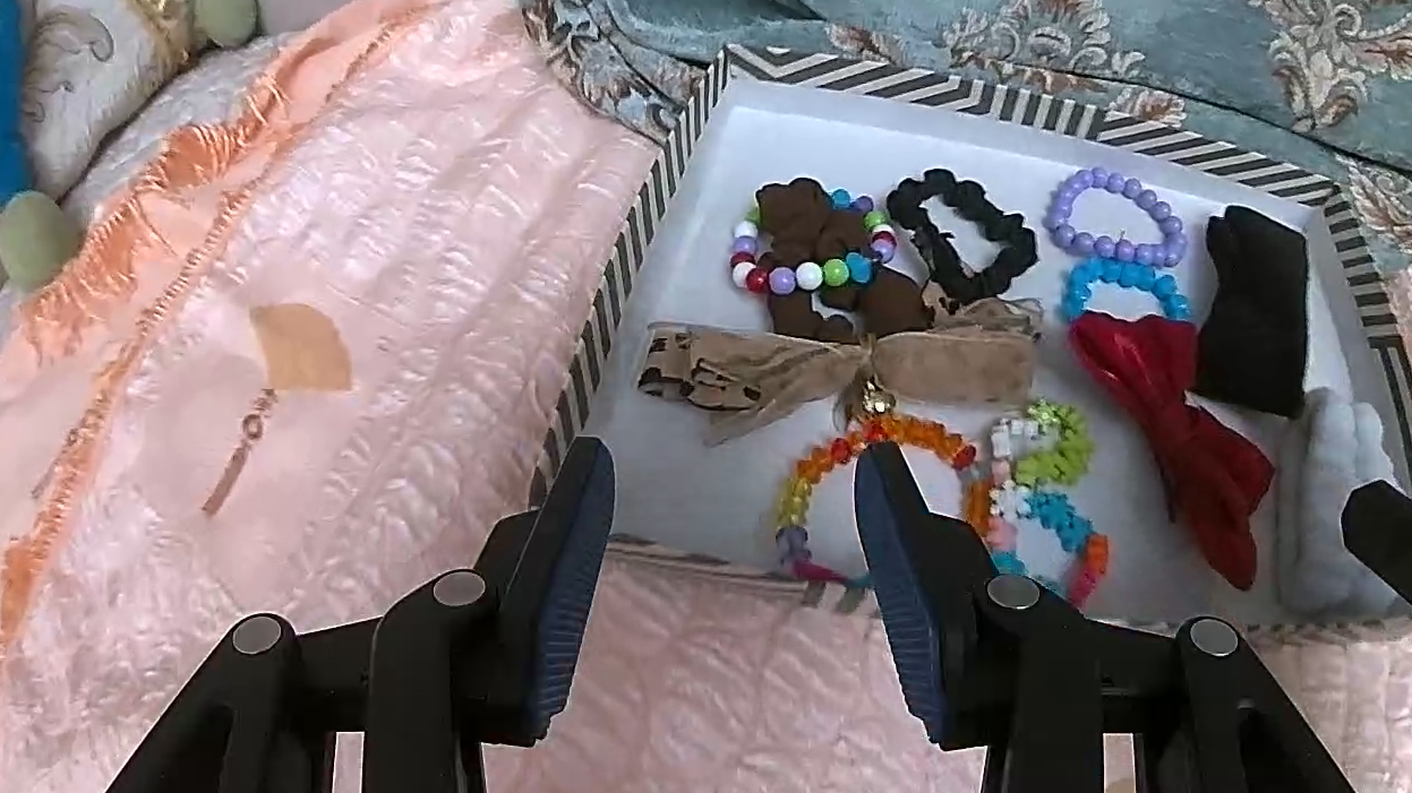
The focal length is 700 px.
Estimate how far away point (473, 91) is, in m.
0.353
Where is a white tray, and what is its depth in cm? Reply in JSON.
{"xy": [773, 114], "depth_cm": 32.6}
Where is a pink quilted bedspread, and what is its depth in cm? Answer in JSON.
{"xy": [289, 379], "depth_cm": 24.9}
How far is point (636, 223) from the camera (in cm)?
24.7
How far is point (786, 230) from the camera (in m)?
0.255
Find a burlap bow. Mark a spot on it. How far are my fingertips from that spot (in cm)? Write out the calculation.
Where the fingertips would meet: at (729, 479), depth ≈ 13.1 cm
Burlap bow: at (749, 379), depth ≈ 21.8 cm
Forward = object depth − fingertip depth = 21.8 − 13.1 = 8.7 cm
Right of the fingertips ≈ 0.6 cm
Down from the fingertips ≈ -0.9 cm
Total distance = √(forward² + right² + down²) = √(8.7² + 0.6² + (-0.9)²) = 8.8 cm
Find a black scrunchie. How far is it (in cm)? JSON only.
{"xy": [963, 196], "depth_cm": 28.4}
